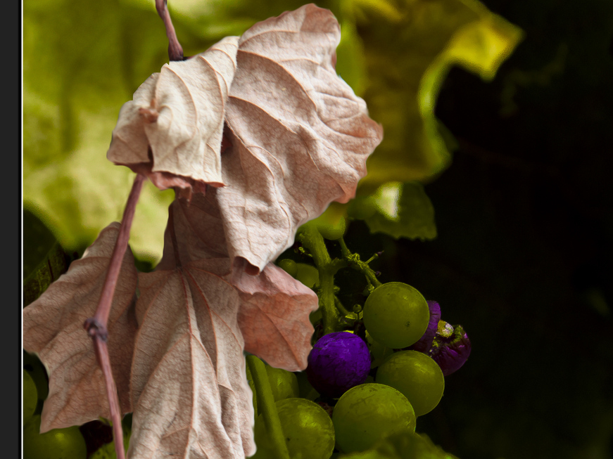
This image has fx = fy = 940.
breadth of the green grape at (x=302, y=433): 1.5 cm
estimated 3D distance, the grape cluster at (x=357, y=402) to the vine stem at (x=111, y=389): 6.1 cm
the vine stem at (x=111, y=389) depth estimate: 15.4 cm
